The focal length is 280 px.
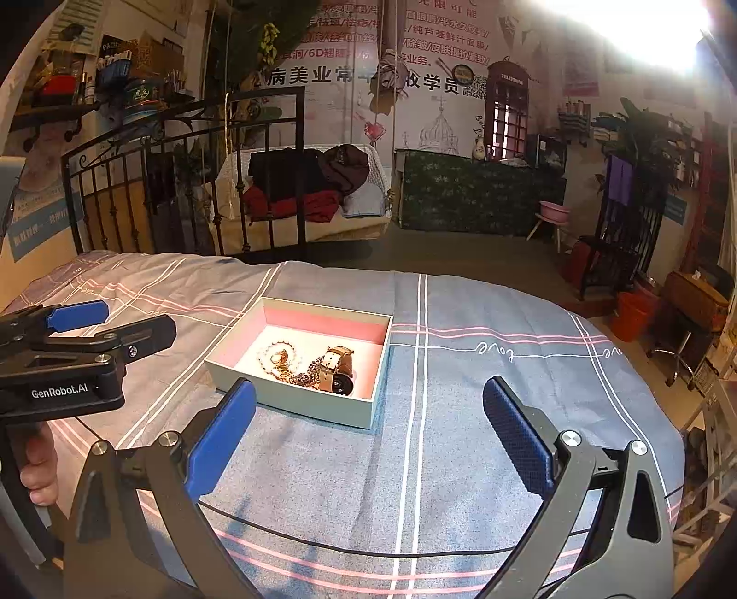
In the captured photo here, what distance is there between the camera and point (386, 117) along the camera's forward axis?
2346mm

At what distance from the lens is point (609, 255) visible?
1.472 m

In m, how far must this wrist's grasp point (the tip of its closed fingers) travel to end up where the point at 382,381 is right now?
0.208

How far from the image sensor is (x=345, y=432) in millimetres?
269

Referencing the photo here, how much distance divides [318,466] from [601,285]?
2252mm

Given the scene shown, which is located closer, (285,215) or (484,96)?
(285,215)

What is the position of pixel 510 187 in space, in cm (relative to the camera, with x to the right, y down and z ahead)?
(141.8, -108.9, 240.1)

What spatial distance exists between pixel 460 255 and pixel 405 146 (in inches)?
51.06

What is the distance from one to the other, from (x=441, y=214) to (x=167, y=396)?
2552mm

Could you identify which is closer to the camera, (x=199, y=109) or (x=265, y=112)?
(x=199, y=109)

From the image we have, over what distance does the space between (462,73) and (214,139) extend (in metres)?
2.491

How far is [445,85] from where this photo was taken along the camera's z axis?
2.210 meters

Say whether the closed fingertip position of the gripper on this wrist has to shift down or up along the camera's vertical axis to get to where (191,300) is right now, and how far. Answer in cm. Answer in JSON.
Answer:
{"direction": "up", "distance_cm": 3.0}

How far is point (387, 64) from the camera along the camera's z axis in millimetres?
1812

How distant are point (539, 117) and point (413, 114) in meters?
1.548

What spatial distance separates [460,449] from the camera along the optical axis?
248mm

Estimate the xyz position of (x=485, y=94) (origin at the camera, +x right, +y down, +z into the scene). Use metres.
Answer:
(1.261, -2.171, 2.261)

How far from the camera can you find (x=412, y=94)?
2.242 m

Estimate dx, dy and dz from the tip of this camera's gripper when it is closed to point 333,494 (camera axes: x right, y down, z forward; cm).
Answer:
(-3.1, 13.8, 7.6)

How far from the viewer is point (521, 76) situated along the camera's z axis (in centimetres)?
208.7

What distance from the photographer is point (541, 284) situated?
5.590ft

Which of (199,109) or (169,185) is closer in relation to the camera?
(199,109)

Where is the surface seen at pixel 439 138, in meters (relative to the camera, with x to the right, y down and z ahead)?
(0.733, -1.615, 2.505)

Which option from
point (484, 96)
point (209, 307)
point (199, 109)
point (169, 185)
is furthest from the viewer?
point (484, 96)

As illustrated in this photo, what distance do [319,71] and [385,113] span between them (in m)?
0.780

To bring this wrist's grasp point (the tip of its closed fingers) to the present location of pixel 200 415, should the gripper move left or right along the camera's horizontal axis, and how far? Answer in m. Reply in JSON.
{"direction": "left", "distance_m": 0.056}

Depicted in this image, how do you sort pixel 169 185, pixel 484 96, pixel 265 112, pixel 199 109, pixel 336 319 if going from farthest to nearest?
1. pixel 484 96
2. pixel 265 112
3. pixel 169 185
4. pixel 199 109
5. pixel 336 319
